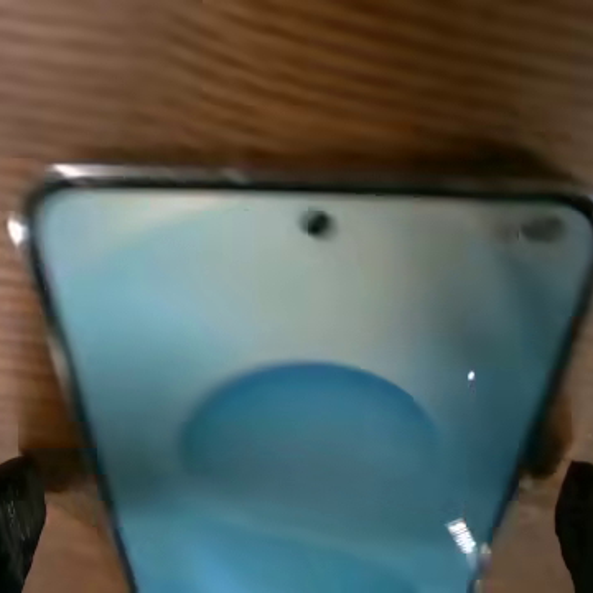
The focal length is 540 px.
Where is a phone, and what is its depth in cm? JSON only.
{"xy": [313, 326], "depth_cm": 7.4}
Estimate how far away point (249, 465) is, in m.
0.089
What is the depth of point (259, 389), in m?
0.080
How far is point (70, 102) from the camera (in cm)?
6.2
